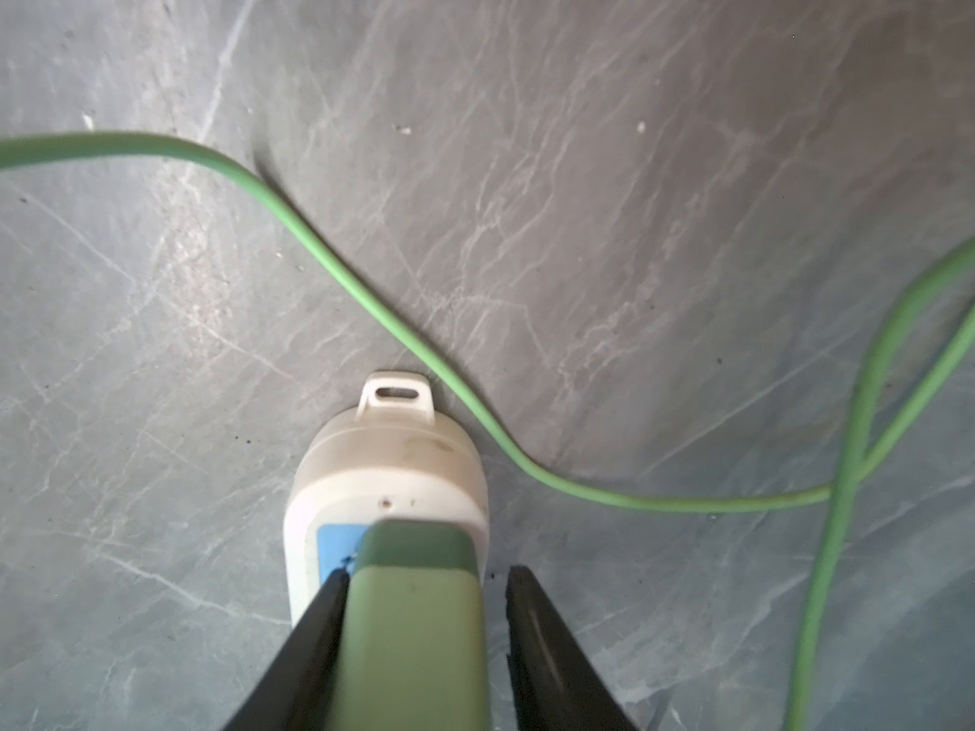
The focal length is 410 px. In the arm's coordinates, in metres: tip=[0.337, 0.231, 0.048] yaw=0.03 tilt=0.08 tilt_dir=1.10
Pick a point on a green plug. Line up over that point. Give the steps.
Green plug: pixel (412, 632)
Where the gripper would land: (430, 481)
Gap right in the picture ~ -0.005 m
Gap up in the picture ~ 0.013 m (as if seen from straight overhead; perspective puts the point's pixel below the landing spot)
Picture right, in the arm's axes = (cos(yaw), sin(yaw)) = (cos(0.03), sin(0.03)) = (1.000, 0.030)
Picture up, in the arm's axes = (-sin(yaw), cos(yaw)) = (-0.030, 1.000)
Move = gap right * picture right + gap up * picture up = -0.005 * (1.000, 0.030) + 0.013 * (-0.030, 1.000) = (-0.005, 0.013) m
Goal = tip + move = (0.337, 0.231) + (-0.005, 0.013) = (0.332, 0.244) m
Length of the move = sqrt((-0.005)**2 + 0.013**2) = 0.014 m
Lined up already (within 0.02 m)? 0.014 < 0.02, so yes
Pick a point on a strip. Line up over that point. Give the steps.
Strip: pixel (384, 467)
Where the gripper would land: (430, 481)
Gap right in the picture ~ -0.011 m
Gap up in the picture ~ 0.025 m
Picture right, in the arm's axes = (cos(yaw), sin(yaw)) = (cos(0.03), sin(0.03)) = (1.000, 0.030)
Picture up, in the arm's axes = (-sin(yaw), cos(yaw)) = (-0.030, 1.000)
Move = gap right * picture right + gap up * picture up = -0.011 * (1.000, 0.030) + 0.025 * (-0.030, 1.000) = (-0.012, 0.025) m
Goal = tip + move = (0.337, 0.231) + (-0.012, 0.025) = (0.325, 0.256) m
Length of the move = sqrt((-0.012)**2 + 0.025**2) = 0.028 m
Lined up already (within 0.02 m)? 0.028 >= 0.02, so no
